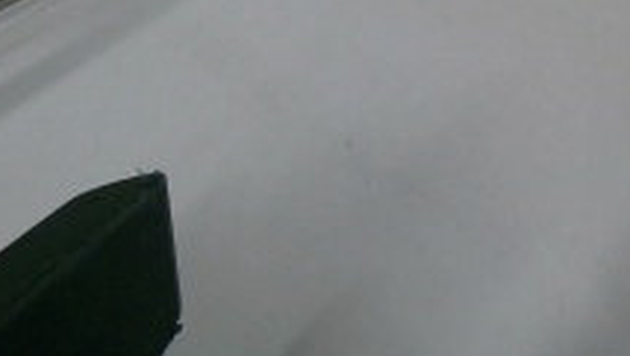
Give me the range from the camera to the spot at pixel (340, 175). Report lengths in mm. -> 146
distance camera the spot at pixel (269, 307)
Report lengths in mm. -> 130
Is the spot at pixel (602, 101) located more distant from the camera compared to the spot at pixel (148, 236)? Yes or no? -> yes
